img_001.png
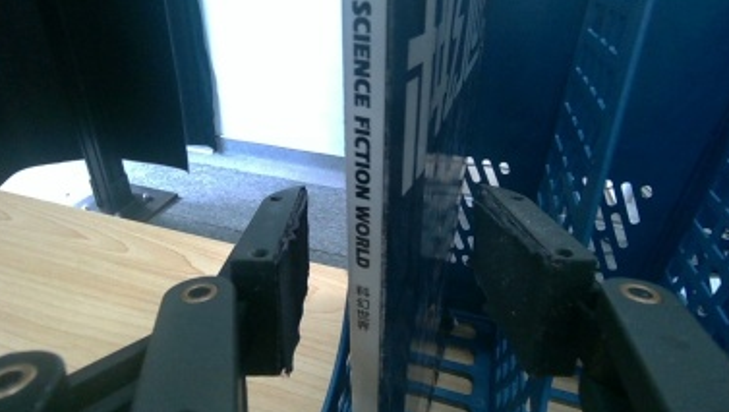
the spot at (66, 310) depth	0.322 m.
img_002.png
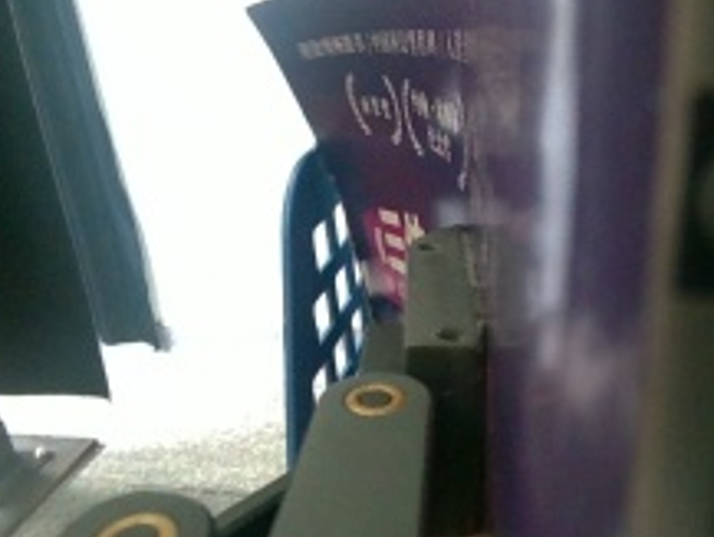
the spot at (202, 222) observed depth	1.876 m.
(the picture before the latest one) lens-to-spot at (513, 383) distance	0.220 m.
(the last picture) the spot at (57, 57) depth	1.668 m.
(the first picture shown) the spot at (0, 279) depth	0.345 m.
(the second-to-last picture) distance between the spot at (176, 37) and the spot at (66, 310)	1.561 m.
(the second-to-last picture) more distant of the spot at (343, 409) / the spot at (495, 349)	The spot at (495, 349).
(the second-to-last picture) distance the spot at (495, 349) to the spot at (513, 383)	0.074 m.
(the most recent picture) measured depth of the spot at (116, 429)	1.728 m.
